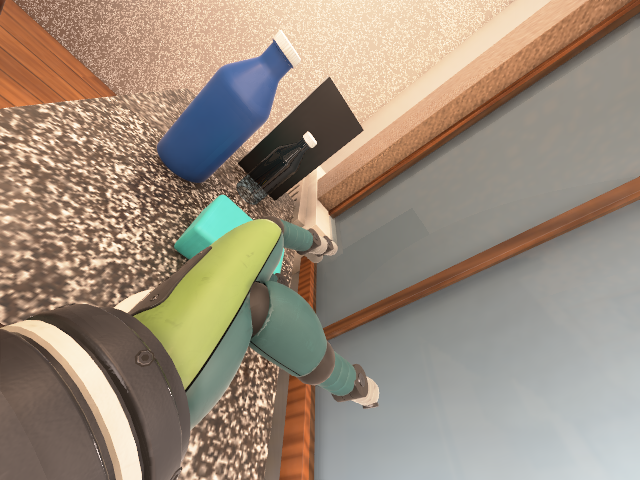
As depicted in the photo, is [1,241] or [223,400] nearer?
[1,241]

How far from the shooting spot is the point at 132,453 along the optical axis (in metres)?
0.05

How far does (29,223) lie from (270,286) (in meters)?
0.34

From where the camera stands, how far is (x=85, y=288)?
269mm

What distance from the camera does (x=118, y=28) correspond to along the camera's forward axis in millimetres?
1392

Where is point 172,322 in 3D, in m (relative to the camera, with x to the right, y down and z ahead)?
(-0.044, 0.024, 0.070)

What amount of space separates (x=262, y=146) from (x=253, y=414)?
2.070ft

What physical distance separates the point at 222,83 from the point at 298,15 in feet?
4.65

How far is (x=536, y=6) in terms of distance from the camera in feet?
3.54

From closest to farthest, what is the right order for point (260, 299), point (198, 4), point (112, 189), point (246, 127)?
point (260, 299) → point (112, 189) → point (246, 127) → point (198, 4)

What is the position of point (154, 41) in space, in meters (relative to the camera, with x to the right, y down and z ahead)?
(-0.997, -1.196, 1.426)

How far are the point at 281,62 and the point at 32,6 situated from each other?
6.848ft

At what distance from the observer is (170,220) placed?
0.41m

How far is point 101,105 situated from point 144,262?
12.45 inches

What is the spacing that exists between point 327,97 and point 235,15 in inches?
50.67

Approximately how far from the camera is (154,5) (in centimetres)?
133.6

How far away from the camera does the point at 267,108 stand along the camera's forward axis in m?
0.44

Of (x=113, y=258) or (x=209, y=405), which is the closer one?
(x=209, y=405)

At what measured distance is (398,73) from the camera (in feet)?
4.99

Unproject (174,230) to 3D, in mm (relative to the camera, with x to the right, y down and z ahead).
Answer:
(-250, -16, 407)

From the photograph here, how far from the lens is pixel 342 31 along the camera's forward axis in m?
1.40

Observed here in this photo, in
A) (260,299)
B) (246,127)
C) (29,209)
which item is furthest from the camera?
(246,127)

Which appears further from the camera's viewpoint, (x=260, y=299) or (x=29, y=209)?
(x=29, y=209)
